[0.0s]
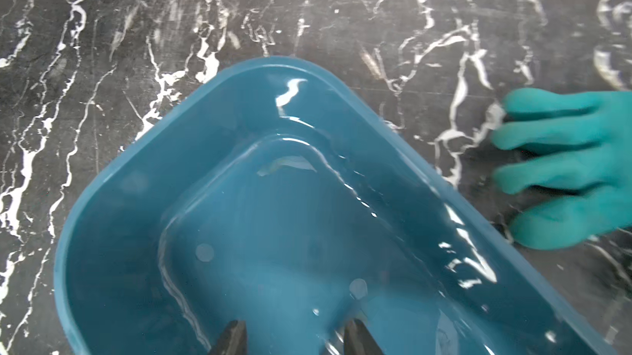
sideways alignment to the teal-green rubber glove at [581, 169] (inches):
6.7 right
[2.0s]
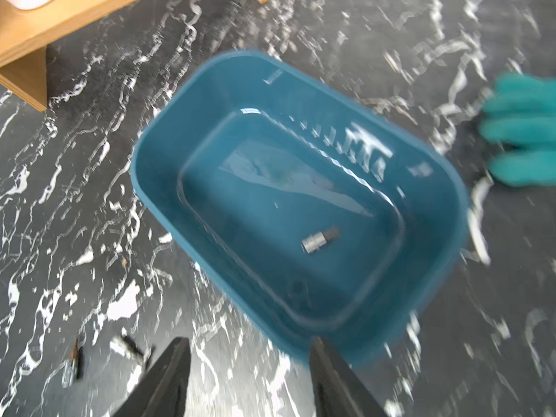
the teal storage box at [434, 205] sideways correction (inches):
5.2 right
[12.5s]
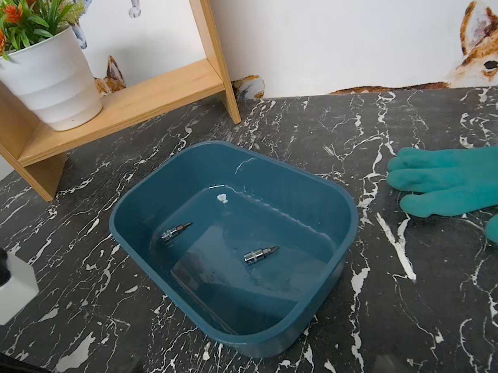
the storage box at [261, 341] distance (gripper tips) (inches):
3.6
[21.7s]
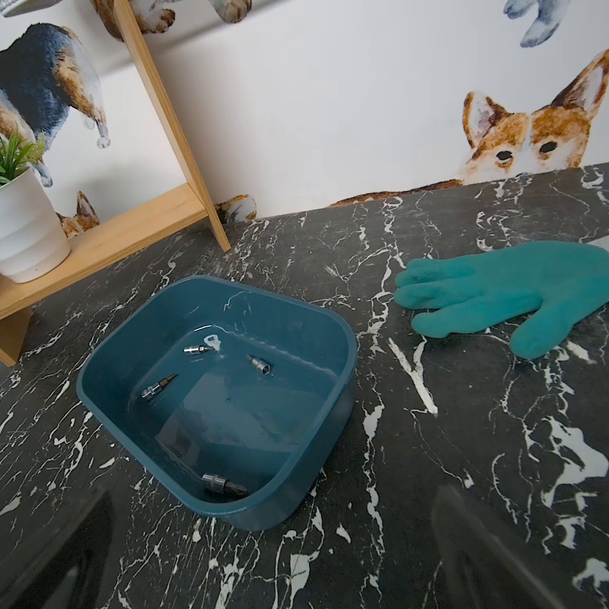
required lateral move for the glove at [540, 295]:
right
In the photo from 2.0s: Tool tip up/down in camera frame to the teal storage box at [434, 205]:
up
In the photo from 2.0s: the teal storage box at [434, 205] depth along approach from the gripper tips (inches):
3.8
